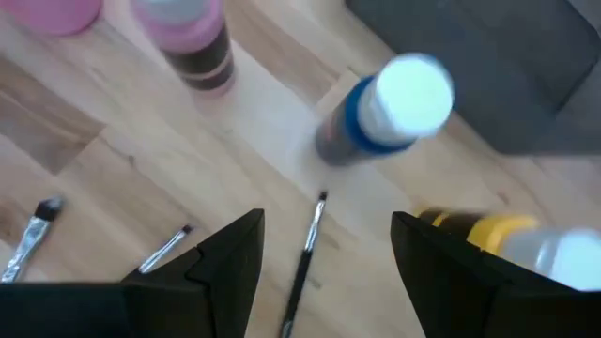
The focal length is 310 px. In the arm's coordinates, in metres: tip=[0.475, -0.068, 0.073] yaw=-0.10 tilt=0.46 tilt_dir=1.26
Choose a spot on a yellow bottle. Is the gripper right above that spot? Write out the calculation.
Yellow bottle: at (516, 238)
Where the gripper would land: (304, 211)
Gap right in the picture: about 0.077 m
Gap up in the picture: about -0.008 m
Picture right, in the arm's axes = (cos(yaw), sin(yaw)) = (cos(-0.10), sin(-0.10)) = (0.995, -0.100)
Picture up, in the arm's axes = (-sin(yaw), cos(yaw)) = (0.100, 0.995)
Move = gap right * picture right + gap up * picture up = 0.077 * (0.995, -0.100) + (-0.008) * (0.100, 0.995) = (0.076, -0.016) m
Target = tip + move = (0.475, -0.068) + (0.076, -0.016) = (0.551, -0.084) m
Distance to move = sqrt(0.076^2 + (-0.016)^2) = 0.078 m
Lined up (within 0.02 m)? 0.078 >= 0.02, so no
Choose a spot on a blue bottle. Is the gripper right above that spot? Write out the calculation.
Blue bottle: at (381, 112)
Where the gripper would land: (304, 211)
Gap right in the picture: about 0.013 m
Gap up in the picture: about 0.037 m
Picture right, in the arm's axes = (cos(yaw), sin(yaw)) = (cos(-0.10), sin(-0.10)) = (0.995, -0.100)
Picture up, in the arm's axes = (-sin(yaw), cos(yaw)) = (0.100, 0.995)
Move = gap right * picture right + gap up * picture up = 0.013 * (0.995, -0.100) + 0.037 * (0.100, 0.995) = (0.017, 0.036) m
Target = tip + move = (0.475, -0.068) + (0.017, 0.036) = (0.492, -0.032) m
Distance to move = sqrt(0.017^2 + 0.036^2) = 0.040 m
Lined up (within 0.02 m)? 0.040 >= 0.02, so no
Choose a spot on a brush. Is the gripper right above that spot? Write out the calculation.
Brush: at (305, 249)
Where the gripper would land: (304, 211)
Gap right in the picture: about 0.000 m
Gap up in the picture: about -0.023 m
Picture right, in the arm's axes = (cos(yaw), sin(yaw)) = (cos(-0.10), sin(-0.10)) = (0.995, -0.100)
Picture up, in the arm's axes = (-sin(yaw), cos(yaw)) = (0.100, 0.995)
Move = gap right * picture right + gap up * picture up = 0.000 * (0.995, -0.100) + (-0.023) * (0.100, 0.995) = (-0.002, -0.023) m
Target = tip + move = (0.475, -0.068) + (-0.002, -0.023) = (0.473, -0.091) m
Distance to move = sqrt((-0.002)^2 + (-0.023)^2) = 0.023 m
Lined up (within 0.02 m)? 0.023 >= 0.02, so no
